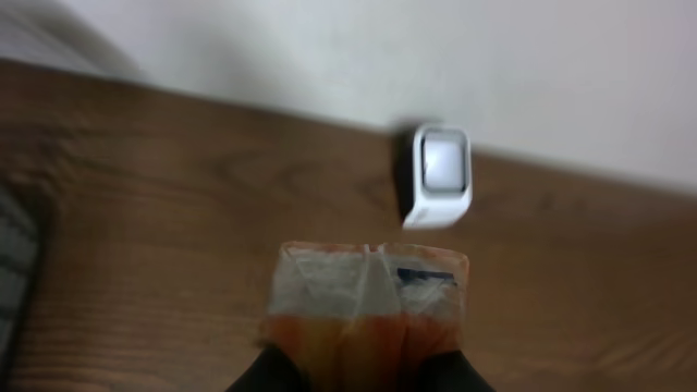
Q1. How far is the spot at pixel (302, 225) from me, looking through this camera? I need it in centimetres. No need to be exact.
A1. I'd estimate 46 centimetres.

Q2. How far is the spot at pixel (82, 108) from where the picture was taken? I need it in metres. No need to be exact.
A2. Looks like 0.42 metres.

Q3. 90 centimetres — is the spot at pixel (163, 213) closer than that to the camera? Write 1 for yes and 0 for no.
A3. 1

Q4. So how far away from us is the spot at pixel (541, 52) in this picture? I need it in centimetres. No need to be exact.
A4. The spot at pixel (541, 52) sits about 41 centimetres away.

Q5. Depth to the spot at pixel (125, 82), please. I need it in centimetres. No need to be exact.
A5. 45 centimetres, roughly.

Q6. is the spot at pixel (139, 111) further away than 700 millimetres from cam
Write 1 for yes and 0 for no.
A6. 0

